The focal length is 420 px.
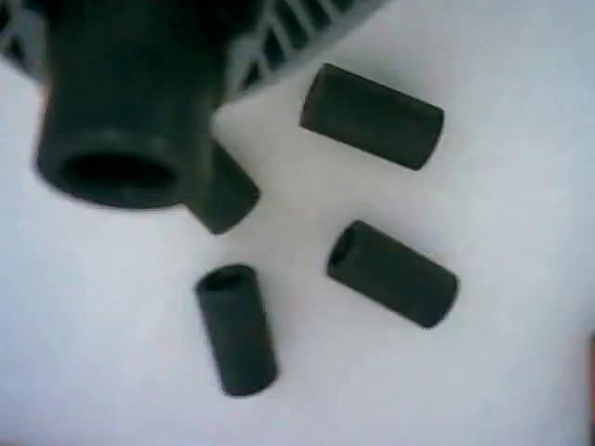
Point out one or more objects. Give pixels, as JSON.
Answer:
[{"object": "black sleeve", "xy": [122, 122]}]

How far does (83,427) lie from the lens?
0.224 meters

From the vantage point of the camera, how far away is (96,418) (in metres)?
0.227

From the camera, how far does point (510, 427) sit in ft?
0.742

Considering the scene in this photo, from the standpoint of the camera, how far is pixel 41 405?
0.752 feet

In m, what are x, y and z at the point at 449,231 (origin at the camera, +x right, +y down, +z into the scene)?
(0.096, 0.009, 0.258)

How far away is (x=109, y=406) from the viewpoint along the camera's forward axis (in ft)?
0.754

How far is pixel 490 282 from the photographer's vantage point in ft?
0.842

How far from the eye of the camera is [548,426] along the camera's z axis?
0.227 m

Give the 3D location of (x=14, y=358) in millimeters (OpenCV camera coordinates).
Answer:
(-158, 81, 240)

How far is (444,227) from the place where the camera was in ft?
0.846
